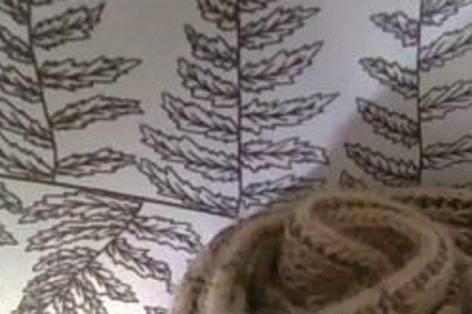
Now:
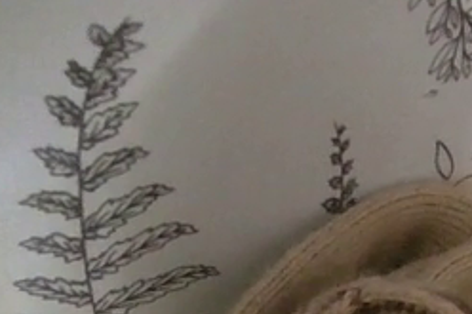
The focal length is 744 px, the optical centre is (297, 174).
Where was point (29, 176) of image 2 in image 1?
out of view
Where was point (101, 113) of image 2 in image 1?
out of view
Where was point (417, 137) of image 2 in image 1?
out of view
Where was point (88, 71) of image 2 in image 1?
out of view
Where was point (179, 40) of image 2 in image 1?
out of view
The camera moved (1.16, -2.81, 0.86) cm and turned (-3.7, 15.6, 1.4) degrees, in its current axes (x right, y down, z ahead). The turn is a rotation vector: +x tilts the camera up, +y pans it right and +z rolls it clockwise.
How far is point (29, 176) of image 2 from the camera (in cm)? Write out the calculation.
Match in image 1: out of view, so can't triangulate
Depth ≈ 6.4 cm
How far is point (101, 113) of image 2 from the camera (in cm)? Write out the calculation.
Match in image 1: out of view, so can't triangulate
Depth ≈ 6.4 cm
